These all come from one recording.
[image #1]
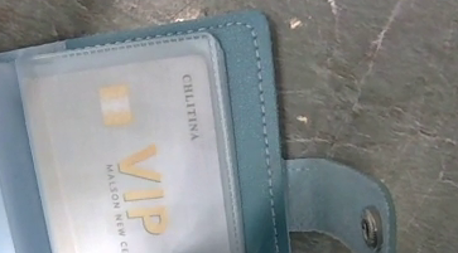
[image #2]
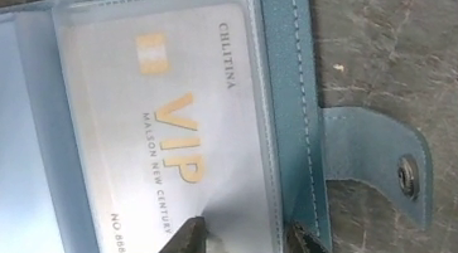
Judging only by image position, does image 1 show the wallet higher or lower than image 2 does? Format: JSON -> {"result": "lower"}
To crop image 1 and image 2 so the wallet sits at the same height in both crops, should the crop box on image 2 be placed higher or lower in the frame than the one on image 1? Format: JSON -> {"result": "higher"}
